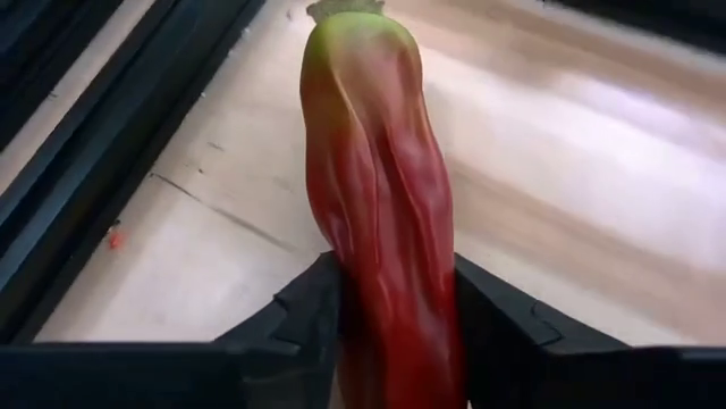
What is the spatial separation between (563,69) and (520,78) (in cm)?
1.6

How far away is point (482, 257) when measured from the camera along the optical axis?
0.113 meters

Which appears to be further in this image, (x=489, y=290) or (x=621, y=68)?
(x=621, y=68)

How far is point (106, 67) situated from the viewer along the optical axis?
0.404ft

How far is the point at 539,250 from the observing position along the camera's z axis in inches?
4.43

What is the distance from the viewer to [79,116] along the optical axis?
0.118 m

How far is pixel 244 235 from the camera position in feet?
0.387

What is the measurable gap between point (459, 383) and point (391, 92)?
7.2 centimetres

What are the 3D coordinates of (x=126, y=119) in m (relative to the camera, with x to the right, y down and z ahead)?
(-0.077, -0.028, 0.118)

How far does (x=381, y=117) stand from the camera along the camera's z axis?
9.2cm

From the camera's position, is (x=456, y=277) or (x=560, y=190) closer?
(x=456, y=277)

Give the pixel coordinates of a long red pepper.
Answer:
(380, 194)

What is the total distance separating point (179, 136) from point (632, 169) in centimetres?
15.2

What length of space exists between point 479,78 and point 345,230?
7.7 cm

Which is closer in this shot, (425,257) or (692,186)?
(425,257)

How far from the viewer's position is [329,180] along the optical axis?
0.095 m

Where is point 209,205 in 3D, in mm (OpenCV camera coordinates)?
(-52, -1, 121)

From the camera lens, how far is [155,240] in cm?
11.9
